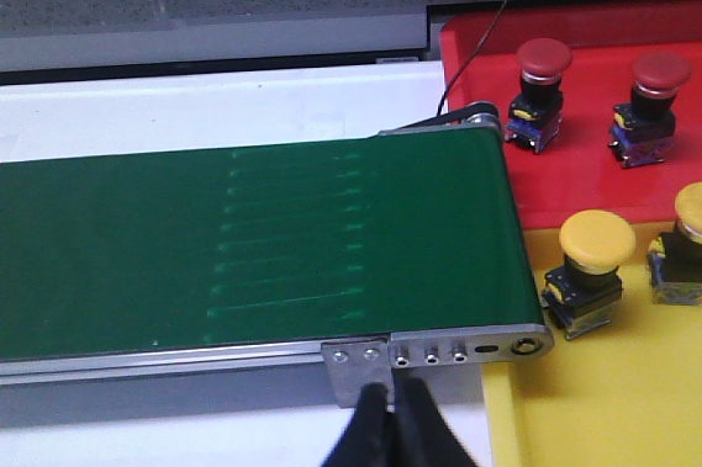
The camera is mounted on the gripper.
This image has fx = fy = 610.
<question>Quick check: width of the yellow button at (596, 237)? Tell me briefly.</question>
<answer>3.5 cm</answer>
